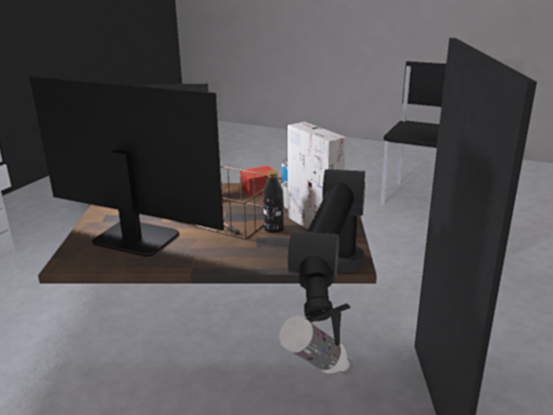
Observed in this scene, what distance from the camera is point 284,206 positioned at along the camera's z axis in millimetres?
1876

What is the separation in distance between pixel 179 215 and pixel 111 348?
1.094m

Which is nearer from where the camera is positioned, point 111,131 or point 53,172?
point 111,131

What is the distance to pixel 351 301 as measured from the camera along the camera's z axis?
269.3 centimetres

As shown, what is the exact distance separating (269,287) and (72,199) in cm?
131.1

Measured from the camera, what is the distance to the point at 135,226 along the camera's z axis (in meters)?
1.627

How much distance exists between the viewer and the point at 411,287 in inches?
110.15

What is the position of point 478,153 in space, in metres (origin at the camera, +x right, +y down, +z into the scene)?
(0.561, -0.149, 1.586)

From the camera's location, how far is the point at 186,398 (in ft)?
6.954

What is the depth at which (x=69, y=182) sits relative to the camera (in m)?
1.705

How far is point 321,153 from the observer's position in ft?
5.179

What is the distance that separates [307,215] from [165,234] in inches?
16.93

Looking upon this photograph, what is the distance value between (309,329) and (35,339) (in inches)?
74.54

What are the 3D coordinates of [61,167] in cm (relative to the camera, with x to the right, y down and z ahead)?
(-65.0, -12.2, 169.2)

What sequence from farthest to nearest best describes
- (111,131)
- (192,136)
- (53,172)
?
1. (53,172)
2. (111,131)
3. (192,136)

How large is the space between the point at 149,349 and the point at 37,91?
1225 millimetres

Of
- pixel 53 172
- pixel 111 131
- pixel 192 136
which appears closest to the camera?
pixel 192 136

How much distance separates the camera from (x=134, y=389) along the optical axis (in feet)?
7.108

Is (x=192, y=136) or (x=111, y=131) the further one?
(x=111, y=131)

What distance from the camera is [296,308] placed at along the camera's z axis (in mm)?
2649

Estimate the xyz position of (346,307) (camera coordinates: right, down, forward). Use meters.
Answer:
(0.131, 0.187, 1.057)

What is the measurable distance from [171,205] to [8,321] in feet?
4.847
